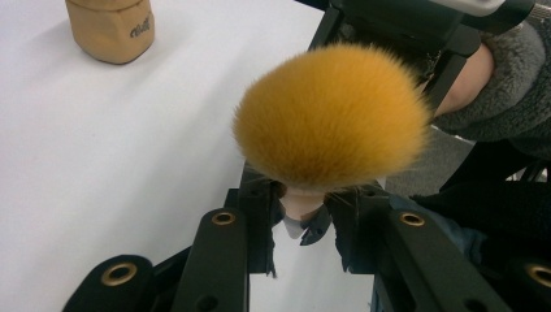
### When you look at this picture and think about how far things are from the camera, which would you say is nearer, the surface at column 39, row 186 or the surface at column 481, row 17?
the surface at column 481, row 17

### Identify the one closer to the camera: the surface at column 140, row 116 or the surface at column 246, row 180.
the surface at column 246, row 180

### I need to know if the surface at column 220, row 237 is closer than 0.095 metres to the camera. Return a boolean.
true

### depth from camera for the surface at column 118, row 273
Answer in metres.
0.061 metres

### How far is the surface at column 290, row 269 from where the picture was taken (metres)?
0.227 metres

